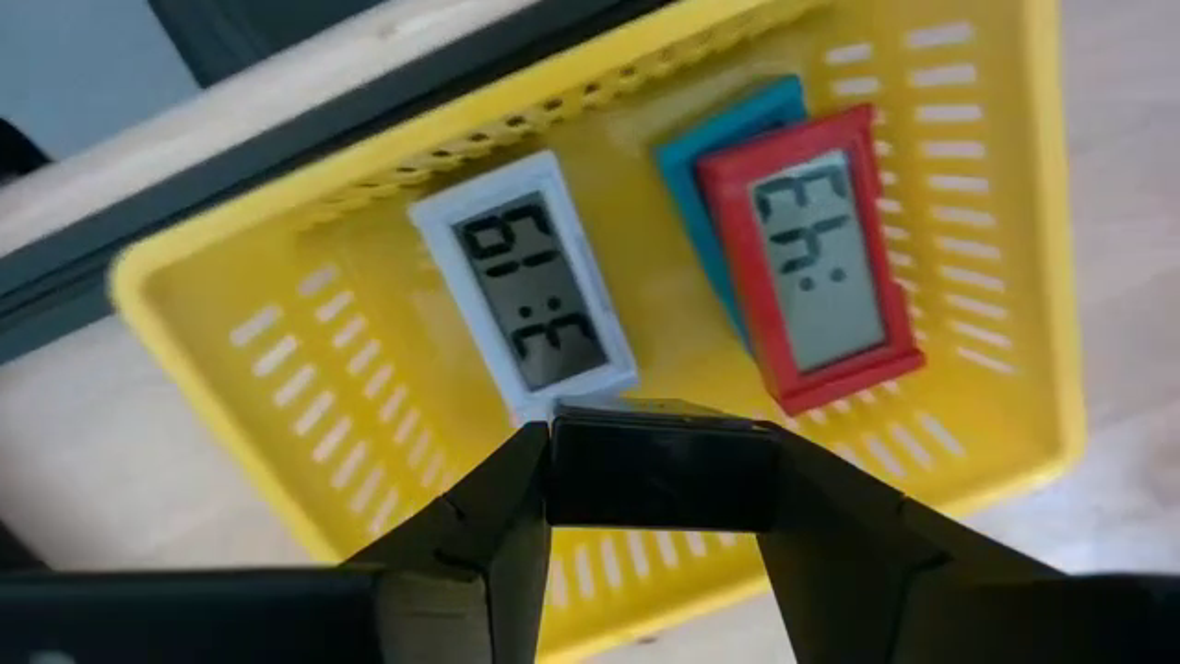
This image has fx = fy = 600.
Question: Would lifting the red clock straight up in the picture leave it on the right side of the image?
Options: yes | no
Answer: yes

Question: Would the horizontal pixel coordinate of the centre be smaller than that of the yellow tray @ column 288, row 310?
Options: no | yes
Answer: no

